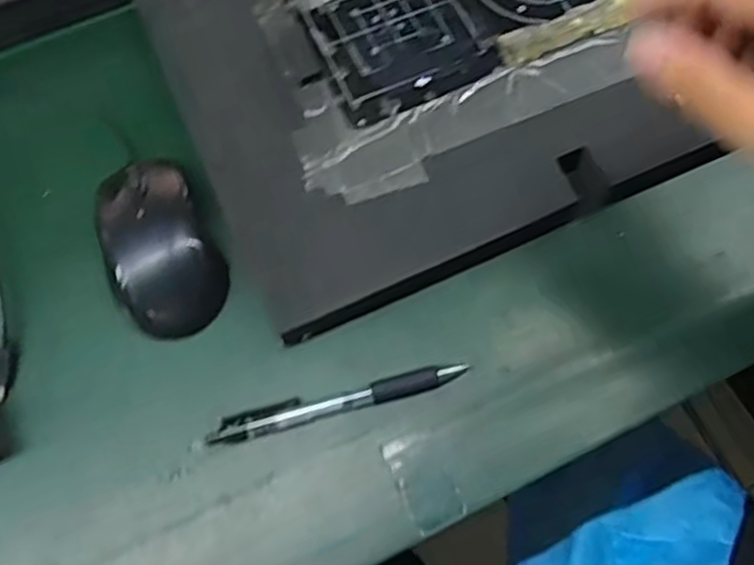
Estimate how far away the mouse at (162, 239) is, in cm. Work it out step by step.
Edges: (118, 170), (197, 333)
Physical span across the view ~ 10.4 cm
Span in the image = sqrt((197 - 118)**2 + (333 - 170)**2) = 181 px
Focal length ~ 740 px
Distance = focal length * physical span / span in the image = 740 * 10.4 / 181 = 42.5 cm
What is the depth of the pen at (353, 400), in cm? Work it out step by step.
Edges: (207, 436), (469, 366)
Physical span across the view ~ 14.5 cm
Span in the image = sqrt((469 - 207)**2 + (436 - 366)**2) = 271 px
Distance = focal length * physical span / span in the image = 740 * 14.5 / 271 = 39.6 cm
